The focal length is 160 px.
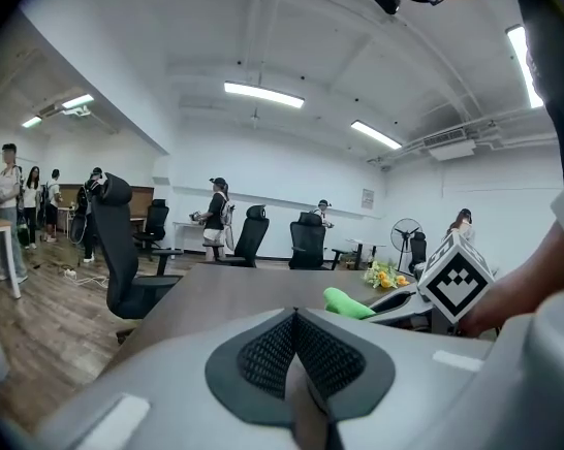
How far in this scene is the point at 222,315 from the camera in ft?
1.036

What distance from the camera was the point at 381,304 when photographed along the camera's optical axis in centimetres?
21.5

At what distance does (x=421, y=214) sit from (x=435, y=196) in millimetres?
529

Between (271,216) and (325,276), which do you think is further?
(271,216)

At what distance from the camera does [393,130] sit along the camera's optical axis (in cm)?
265.6

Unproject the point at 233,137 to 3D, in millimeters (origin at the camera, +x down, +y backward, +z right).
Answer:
(-1917, -3153, -1066)

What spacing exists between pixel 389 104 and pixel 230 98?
294.5cm

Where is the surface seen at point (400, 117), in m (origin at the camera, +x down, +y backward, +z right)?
(-2.179, -2.246, 2.268)

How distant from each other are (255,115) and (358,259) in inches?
149.06

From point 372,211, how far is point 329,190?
5.084 feet

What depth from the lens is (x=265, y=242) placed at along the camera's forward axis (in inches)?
138.91

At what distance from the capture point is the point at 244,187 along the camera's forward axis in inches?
129.80

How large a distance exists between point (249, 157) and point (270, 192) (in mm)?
897

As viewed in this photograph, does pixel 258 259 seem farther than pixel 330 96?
Yes

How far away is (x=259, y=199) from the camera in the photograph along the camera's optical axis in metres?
3.438

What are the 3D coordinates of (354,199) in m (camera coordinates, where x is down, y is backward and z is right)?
(-0.702, -3.920, 1.949)

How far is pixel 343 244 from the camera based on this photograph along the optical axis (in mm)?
3971

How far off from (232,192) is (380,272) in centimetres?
317.7

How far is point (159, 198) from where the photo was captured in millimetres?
2845

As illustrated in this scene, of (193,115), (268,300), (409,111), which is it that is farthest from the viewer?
(193,115)

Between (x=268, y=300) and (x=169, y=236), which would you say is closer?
(x=268, y=300)

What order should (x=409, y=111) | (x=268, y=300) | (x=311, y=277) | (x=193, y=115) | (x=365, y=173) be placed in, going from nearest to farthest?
(x=268, y=300)
(x=311, y=277)
(x=409, y=111)
(x=193, y=115)
(x=365, y=173)

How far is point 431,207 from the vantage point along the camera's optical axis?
2.694 metres
